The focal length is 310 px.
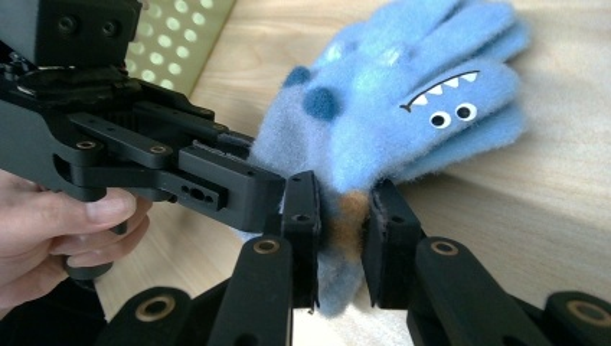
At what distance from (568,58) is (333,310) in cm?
10.9

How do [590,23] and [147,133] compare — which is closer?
[590,23]

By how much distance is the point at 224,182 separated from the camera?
114mm

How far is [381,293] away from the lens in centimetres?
7.3

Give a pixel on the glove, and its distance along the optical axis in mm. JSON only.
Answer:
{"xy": [404, 101], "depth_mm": 89}

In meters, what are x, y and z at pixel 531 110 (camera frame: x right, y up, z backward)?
(0.075, 0.021, -0.103)

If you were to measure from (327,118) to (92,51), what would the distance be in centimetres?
13.0

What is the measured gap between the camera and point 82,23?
0.140m

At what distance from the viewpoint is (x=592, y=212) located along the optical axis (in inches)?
3.38

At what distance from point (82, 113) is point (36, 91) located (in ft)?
0.064

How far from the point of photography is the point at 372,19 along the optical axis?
117mm

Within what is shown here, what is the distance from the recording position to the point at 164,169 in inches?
4.57

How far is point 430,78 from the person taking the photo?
9.0 centimetres

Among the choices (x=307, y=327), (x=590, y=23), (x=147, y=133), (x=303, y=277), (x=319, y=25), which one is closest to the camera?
(x=303, y=277)

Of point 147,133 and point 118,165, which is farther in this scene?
point 147,133

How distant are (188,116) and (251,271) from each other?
0.121 metres

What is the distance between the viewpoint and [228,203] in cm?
11.6

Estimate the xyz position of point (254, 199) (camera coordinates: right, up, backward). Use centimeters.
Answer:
(-1.8, -1.0, -11.2)
